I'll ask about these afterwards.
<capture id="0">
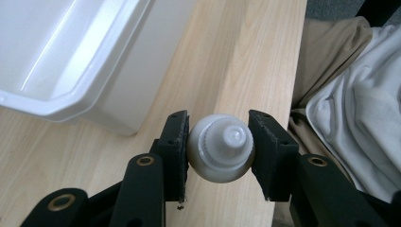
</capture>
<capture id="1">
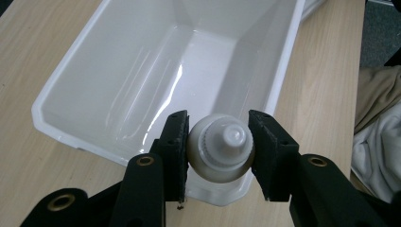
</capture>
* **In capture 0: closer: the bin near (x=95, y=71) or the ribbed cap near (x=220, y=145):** the ribbed cap
